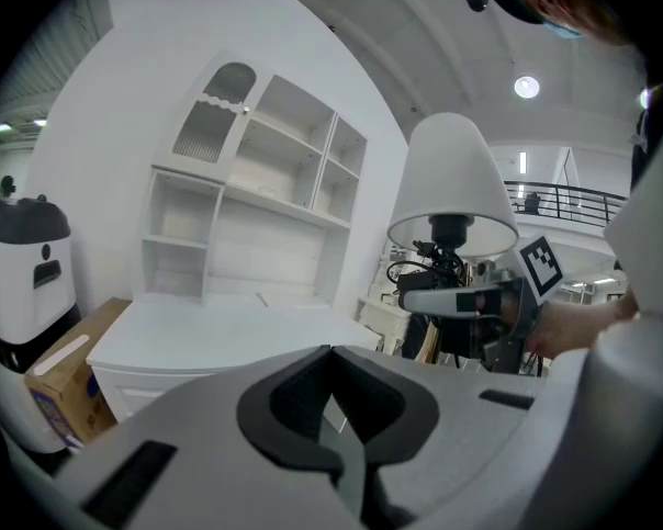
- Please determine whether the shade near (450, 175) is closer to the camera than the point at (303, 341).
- Yes
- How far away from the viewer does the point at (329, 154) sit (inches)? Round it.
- 41 in
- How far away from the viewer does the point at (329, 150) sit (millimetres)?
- 1041 mm
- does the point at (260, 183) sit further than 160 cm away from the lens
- No
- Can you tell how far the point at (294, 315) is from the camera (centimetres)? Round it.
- 77 cm
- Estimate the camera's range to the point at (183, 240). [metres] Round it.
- 0.50 m
